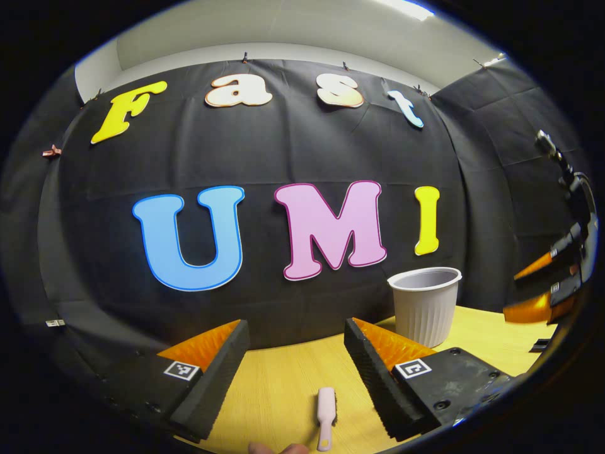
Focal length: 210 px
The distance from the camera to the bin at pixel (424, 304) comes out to 398 millimetres.
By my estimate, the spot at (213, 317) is 476 millimetres from the camera.
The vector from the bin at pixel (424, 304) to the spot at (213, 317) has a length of 562 millimetres.
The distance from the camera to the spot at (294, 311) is 549 millimetres.
